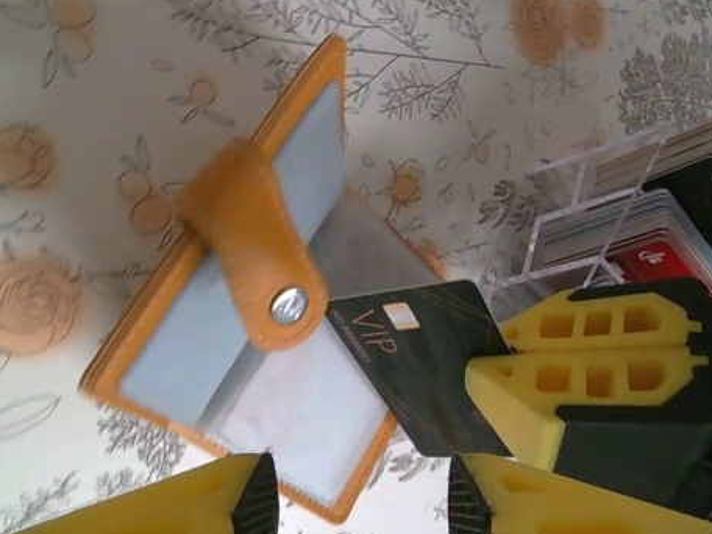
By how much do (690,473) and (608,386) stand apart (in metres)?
0.029

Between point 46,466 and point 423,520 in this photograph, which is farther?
point 423,520

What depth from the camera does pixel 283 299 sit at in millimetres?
134

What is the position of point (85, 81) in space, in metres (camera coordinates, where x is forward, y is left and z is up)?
(0.169, 0.076, 0.052)

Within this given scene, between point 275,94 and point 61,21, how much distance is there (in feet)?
0.225

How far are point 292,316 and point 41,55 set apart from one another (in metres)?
0.102

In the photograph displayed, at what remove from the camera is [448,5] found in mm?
253

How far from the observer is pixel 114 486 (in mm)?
183

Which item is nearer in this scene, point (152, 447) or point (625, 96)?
point (152, 447)

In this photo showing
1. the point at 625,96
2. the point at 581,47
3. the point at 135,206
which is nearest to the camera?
the point at 135,206

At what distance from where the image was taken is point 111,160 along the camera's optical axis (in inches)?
6.91

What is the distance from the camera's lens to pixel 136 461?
18.7 centimetres

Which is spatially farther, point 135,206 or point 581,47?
point 581,47

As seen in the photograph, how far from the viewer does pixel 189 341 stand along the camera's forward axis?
14.6 centimetres

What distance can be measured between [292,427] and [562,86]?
8.49 inches

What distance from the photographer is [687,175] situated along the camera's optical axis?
24.4 centimetres

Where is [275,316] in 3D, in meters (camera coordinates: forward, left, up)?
(0.134, 0.018, -0.011)

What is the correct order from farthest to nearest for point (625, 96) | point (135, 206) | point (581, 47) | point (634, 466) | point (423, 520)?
point (625, 96) > point (581, 47) > point (423, 520) > point (135, 206) > point (634, 466)

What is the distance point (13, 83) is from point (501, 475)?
15.5 cm

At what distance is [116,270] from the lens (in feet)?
0.586

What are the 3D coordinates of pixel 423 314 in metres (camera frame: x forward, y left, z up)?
(0.184, -0.020, -0.014)

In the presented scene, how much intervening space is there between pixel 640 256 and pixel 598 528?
20.3 cm

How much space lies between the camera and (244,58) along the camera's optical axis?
198mm
